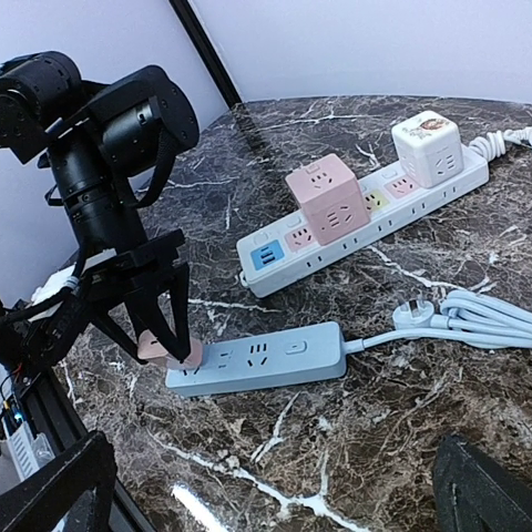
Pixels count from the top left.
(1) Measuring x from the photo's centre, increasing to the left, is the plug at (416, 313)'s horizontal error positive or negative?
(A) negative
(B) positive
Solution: (A) negative
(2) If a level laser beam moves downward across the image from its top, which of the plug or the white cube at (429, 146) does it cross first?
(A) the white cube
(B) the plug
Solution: (A) the white cube
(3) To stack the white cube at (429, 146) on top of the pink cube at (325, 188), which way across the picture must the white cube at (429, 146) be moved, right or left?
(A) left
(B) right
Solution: (A) left
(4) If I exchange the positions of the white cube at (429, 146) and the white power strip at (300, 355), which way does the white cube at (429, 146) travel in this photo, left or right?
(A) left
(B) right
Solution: (A) left
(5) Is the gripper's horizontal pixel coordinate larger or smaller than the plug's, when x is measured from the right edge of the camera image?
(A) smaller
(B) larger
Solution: (B) larger
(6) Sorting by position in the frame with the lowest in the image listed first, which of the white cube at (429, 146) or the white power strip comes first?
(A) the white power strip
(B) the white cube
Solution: (A) the white power strip
